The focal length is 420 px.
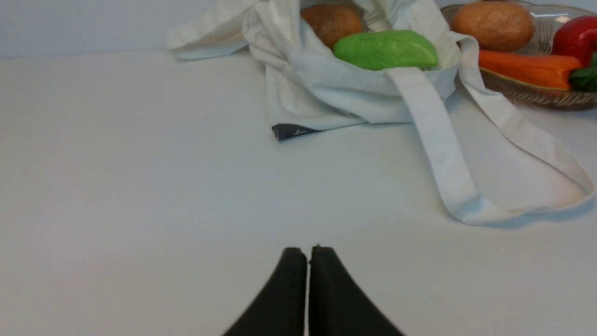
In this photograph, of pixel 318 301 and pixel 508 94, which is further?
pixel 508 94

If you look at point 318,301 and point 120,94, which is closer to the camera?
point 318,301

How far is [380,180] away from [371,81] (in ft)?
0.282

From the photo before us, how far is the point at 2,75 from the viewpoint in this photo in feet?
1.530

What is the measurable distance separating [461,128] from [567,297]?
183 millimetres

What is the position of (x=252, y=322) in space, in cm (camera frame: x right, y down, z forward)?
(-0.9, 2.7, 7.7)

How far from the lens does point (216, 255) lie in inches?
11.20

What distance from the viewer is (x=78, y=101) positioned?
0.428 metres

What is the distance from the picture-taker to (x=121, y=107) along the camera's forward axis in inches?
16.59

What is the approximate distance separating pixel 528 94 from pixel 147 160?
36.0 centimetres

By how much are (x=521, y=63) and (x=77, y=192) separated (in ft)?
1.390

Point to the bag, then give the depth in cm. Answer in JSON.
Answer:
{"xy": [326, 88], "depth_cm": 37.5}

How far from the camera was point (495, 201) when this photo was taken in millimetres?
326

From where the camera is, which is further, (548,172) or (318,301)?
(548,172)

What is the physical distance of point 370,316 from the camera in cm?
8.0

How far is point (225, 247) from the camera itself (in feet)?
0.949

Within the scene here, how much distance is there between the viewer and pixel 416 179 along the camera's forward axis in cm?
34.6

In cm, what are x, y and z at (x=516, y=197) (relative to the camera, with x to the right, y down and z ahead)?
(16.8, 1.9, 33.0)
